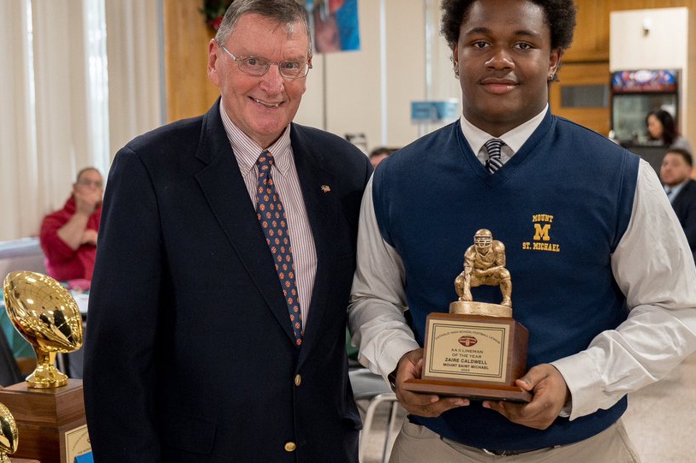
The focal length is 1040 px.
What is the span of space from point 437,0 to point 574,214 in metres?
11.7

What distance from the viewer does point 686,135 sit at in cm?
1308

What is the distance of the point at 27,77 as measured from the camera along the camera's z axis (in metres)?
6.99

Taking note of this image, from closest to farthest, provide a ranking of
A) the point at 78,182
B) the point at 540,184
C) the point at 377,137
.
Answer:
the point at 540,184 < the point at 78,182 < the point at 377,137

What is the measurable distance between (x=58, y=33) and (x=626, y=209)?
20.4 feet

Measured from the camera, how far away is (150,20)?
8.15 meters

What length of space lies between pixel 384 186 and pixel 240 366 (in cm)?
41

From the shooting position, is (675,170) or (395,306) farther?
(675,170)

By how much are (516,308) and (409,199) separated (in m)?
0.27

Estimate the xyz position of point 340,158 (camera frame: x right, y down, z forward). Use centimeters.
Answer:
(-2, -14, 203)

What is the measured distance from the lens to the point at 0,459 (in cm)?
224

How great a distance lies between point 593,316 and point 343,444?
0.53m

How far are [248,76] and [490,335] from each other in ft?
2.06

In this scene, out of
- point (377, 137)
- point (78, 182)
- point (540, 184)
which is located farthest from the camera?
point (377, 137)

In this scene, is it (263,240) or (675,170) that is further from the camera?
(675,170)

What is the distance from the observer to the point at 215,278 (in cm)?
179

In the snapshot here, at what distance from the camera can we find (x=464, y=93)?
1815 mm

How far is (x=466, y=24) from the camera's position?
5.85 ft

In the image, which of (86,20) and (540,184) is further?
(86,20)

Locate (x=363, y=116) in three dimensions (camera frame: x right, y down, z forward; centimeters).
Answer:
(17, -127, 1156)

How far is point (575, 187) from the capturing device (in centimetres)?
173

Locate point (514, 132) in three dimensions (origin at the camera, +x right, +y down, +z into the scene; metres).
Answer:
(0.28, -0.17, 1.78)

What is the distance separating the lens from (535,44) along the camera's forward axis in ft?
5.73
